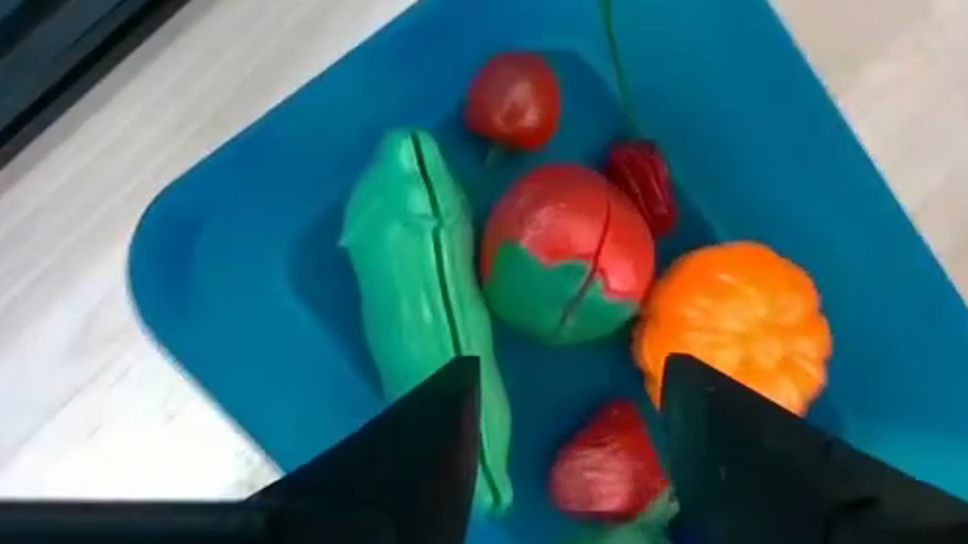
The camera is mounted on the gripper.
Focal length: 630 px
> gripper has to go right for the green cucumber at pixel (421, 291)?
No.
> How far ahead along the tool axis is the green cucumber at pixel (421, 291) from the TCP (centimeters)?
3.9 cm.
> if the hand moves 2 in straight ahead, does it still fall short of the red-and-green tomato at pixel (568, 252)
No.
